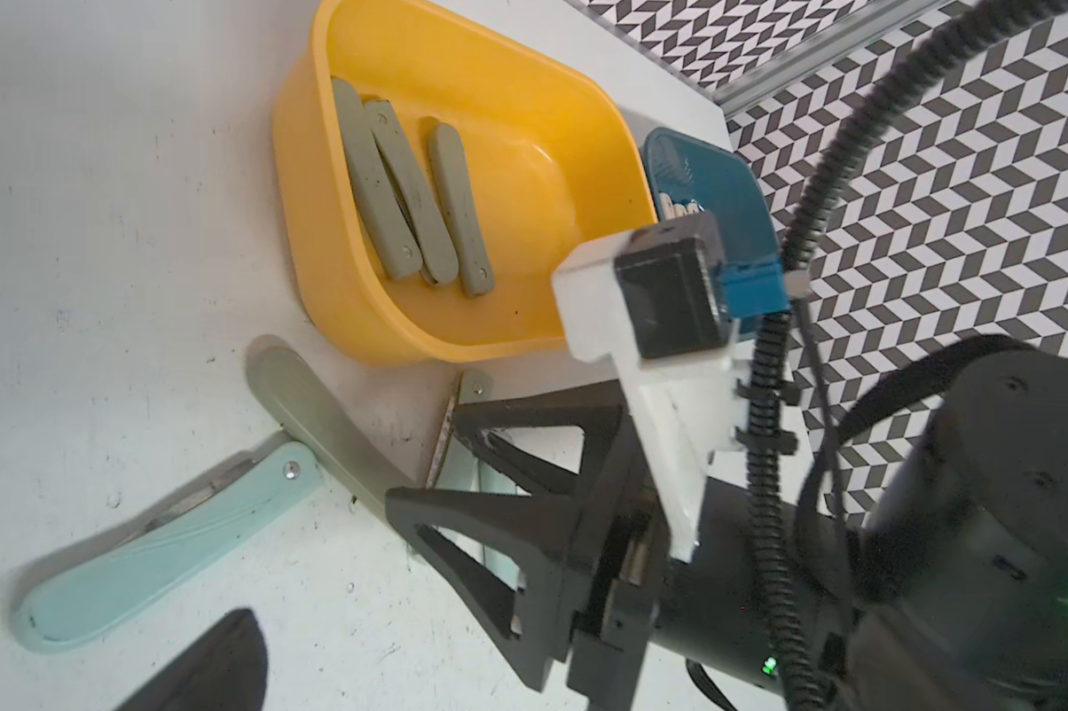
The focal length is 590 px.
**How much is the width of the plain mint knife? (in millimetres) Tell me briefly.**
About 23mm.

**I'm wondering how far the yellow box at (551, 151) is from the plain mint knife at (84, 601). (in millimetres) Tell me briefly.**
The distance is about 359mm.

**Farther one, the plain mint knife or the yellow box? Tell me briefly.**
The yellow box, by depth.

